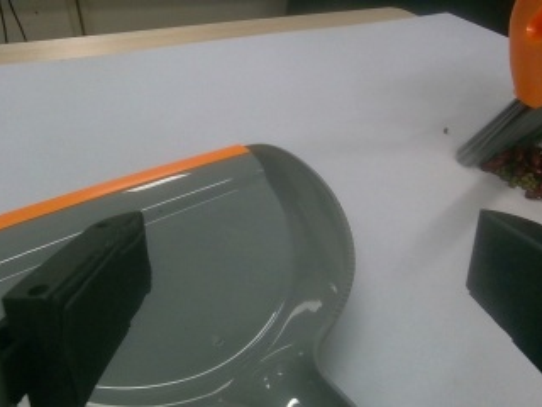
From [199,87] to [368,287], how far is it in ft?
0.727

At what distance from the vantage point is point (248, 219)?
0.684 ft

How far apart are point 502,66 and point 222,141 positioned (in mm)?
400

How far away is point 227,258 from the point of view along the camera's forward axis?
188mm

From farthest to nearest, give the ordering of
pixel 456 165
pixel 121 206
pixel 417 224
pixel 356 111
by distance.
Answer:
pixel 356 111 > pixel 456 165 > pixel 417 224 > pixel 121 206

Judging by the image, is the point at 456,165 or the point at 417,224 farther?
the point at 456,165

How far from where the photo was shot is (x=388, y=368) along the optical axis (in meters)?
0.159

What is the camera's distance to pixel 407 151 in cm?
28.6

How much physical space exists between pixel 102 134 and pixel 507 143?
30.2cm

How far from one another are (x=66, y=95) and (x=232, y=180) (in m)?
0.158

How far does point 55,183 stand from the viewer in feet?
0.697

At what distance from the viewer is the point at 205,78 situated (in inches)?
12.95

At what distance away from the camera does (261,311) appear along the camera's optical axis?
0.559 ft

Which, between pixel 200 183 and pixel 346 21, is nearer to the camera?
pixel 200 183

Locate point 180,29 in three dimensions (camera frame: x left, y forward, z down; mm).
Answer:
(113, 457, -216)

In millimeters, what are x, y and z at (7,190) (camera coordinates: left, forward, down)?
(147, 204, -7)

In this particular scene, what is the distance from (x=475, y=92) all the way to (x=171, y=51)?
12.49 inches

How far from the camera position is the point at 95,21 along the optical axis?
129.3 centimetres

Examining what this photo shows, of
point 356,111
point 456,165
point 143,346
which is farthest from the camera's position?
point 356,111

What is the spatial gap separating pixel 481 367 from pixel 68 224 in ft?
0.684

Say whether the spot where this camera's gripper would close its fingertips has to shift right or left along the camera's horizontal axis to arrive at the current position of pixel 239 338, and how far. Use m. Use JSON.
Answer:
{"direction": "left", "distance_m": 0.024}

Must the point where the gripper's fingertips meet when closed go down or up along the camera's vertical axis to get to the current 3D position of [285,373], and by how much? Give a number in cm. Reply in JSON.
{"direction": "down", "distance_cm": 6.3}

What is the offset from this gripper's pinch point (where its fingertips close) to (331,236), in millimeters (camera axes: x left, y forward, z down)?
(-24, 95, 11)

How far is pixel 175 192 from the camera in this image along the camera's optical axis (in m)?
0.212

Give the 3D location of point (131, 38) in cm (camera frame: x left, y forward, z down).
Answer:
(16.0, 41.9, -18.9)

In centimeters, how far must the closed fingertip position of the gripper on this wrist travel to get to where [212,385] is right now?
7.8

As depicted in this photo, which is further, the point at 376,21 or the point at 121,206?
the point at 376,21
